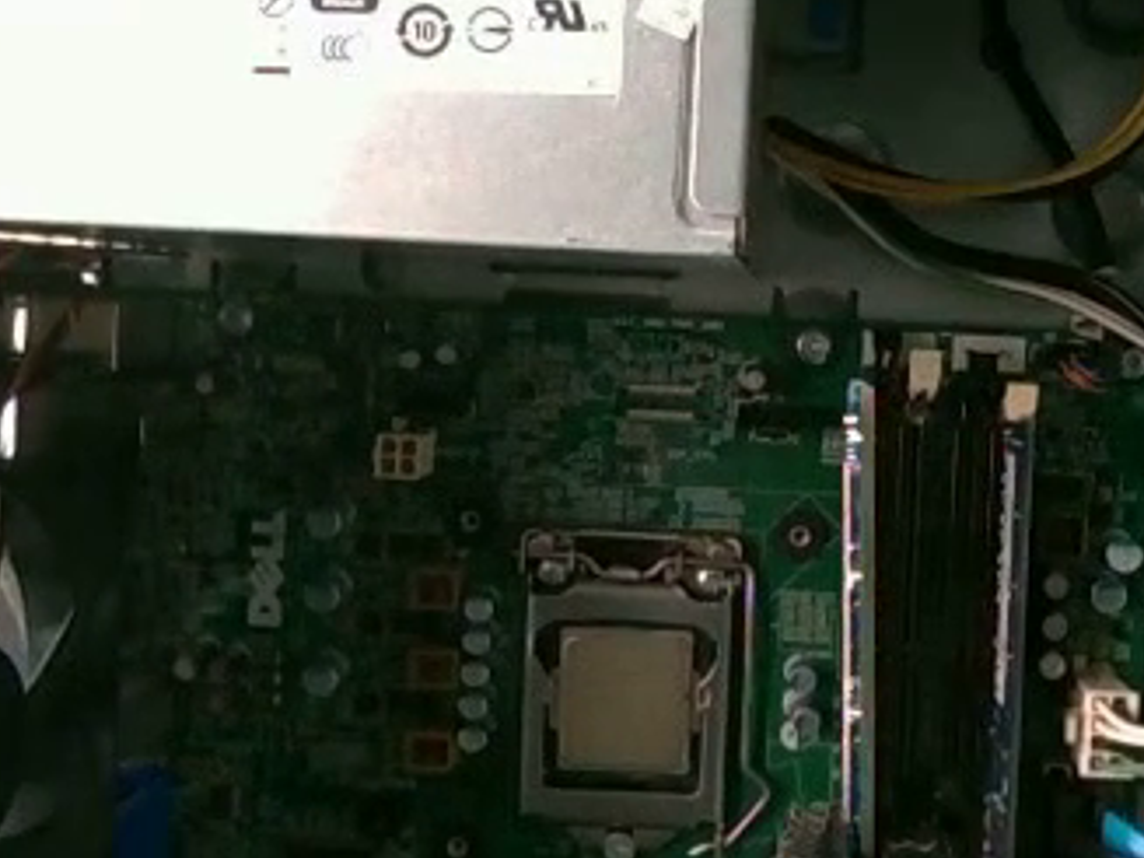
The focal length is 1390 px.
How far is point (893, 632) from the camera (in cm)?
30.8
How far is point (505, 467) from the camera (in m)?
0.315
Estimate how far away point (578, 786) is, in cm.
31.1
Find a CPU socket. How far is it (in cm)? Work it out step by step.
Pixel: (631, 611)
Edges: (636, 534), (636, 831)
Size in the image = 831 − 534 = 297 px
Real size ≈ 6.7 cm
Depth = focal length × real size ÷ size in the image = 1390 × 6.7 ÷ 297 = 31.4 cm
